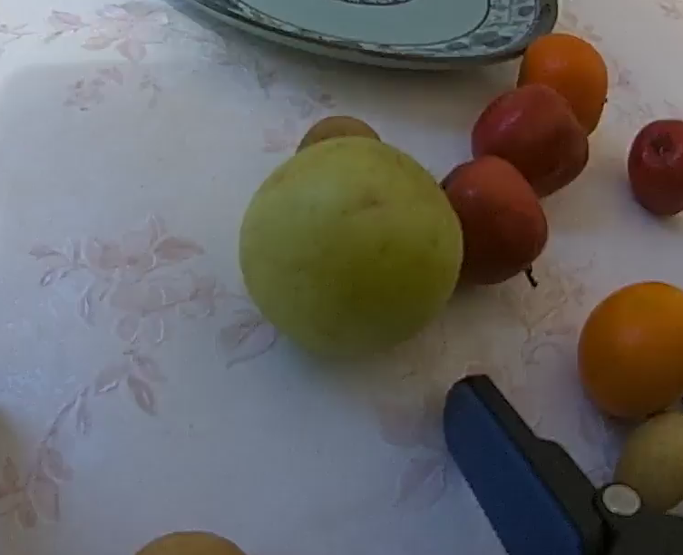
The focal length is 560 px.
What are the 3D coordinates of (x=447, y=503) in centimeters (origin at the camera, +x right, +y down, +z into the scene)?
(2.4, 4.7, 10.9)

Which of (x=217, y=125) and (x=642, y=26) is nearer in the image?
(x=217, y=125)

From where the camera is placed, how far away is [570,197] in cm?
16.5

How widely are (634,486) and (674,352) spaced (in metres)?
0.031

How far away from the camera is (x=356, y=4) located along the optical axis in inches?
7.80

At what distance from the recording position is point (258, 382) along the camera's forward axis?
115mm

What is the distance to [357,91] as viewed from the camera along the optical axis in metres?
0.173

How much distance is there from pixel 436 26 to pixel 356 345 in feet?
0.481

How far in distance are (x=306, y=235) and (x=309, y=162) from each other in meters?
0.014

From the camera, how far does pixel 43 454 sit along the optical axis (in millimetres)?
96

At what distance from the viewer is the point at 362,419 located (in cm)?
11.6

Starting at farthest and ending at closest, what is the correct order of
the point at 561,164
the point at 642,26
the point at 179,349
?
the point at 642,26 > the point at 561,164 > the point at 179,349

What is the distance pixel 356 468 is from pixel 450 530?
0.024 metres

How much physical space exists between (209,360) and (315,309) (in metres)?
0.031

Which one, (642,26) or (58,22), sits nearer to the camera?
(58,22)

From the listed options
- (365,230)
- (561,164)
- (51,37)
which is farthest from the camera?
(51,37)

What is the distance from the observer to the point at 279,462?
10.7cm

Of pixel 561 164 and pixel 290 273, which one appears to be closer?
pixel 290 273

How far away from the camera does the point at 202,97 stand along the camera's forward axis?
0.159 m

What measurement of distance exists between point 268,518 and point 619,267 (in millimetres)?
120

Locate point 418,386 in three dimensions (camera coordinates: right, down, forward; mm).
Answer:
(18, 24, 122)

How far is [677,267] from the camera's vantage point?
0.158 meters

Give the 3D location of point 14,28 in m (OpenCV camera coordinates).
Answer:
(-0.119, -0.093, 0.166)
